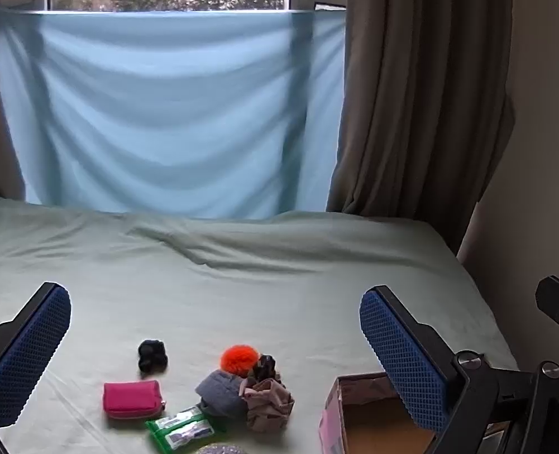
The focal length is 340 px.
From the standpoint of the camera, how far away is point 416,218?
1187mm

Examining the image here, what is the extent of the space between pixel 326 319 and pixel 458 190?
0.703m

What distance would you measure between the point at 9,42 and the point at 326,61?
3.721 feet

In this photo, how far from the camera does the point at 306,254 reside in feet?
2.979

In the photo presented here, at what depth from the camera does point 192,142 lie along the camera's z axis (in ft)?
3.677

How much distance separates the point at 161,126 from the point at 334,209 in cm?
63.9

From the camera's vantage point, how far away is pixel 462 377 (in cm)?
7.7

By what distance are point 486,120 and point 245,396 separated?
103.8cm

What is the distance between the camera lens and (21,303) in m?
0.635

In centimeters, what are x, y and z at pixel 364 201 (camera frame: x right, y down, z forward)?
(26.8, -7.4, 105.8)

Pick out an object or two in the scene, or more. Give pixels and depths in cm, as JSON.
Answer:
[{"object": "bed", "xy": [217, 272], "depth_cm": 84.6}, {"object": "pink cloth", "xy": [267, 406], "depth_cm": 50.6}, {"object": "gray sock", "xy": [220, 395], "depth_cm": 51.2}, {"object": "orange pom-pom", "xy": [238, 358], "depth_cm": 59.1}]

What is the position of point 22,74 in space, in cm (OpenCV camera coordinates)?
(-90.4, -53.8, 88.8)

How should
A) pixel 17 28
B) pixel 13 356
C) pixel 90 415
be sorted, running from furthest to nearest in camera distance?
1. pixel 17 28
2. pixel 90 415
3. pixel 13 356

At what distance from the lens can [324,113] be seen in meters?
1.114

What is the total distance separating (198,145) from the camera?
3.711 feet

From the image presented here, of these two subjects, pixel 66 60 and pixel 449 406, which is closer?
pixel 449 406

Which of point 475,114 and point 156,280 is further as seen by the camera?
point 475,114

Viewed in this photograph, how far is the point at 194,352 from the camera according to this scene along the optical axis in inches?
25.32
